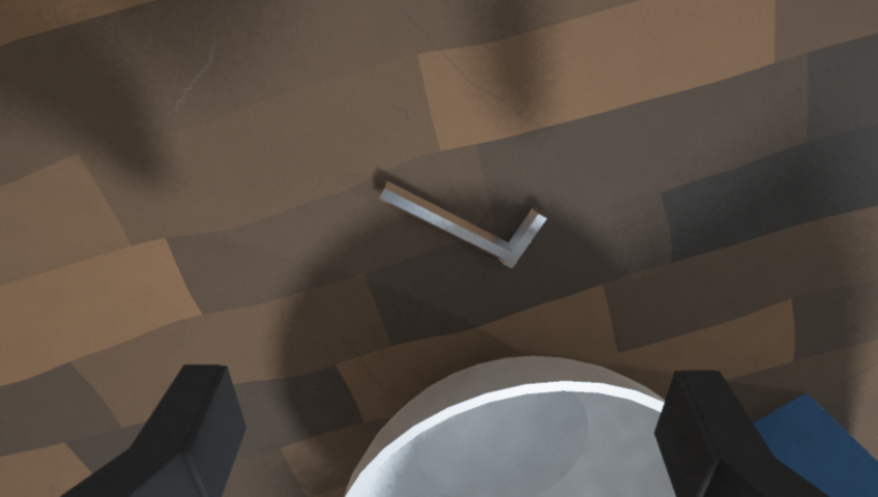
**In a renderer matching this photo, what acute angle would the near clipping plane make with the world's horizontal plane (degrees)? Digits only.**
27

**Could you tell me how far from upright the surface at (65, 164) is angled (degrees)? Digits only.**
90

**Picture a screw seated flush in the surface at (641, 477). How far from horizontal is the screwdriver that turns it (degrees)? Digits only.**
33

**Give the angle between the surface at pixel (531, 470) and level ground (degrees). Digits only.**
0

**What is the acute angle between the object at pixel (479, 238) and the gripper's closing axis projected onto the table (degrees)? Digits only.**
31

